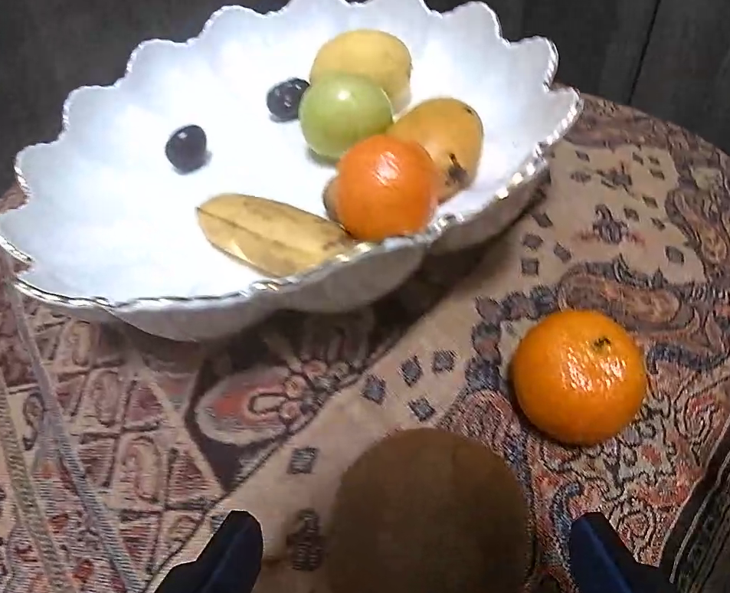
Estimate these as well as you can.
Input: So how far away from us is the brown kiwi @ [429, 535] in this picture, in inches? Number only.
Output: 3.9
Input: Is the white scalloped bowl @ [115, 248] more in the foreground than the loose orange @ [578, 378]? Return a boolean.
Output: false
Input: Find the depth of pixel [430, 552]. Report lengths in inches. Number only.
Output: 3.8
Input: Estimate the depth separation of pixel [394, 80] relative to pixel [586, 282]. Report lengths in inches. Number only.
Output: 2.2
